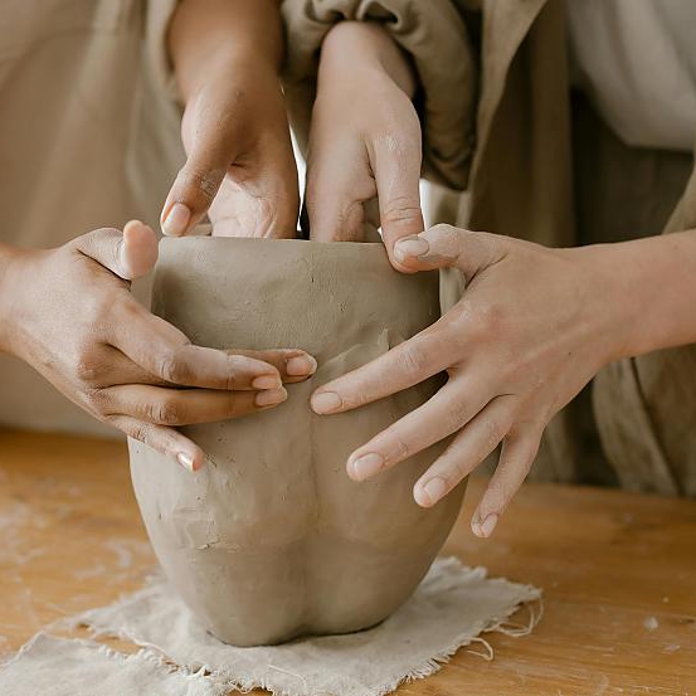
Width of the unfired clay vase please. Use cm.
17.0 centimeters
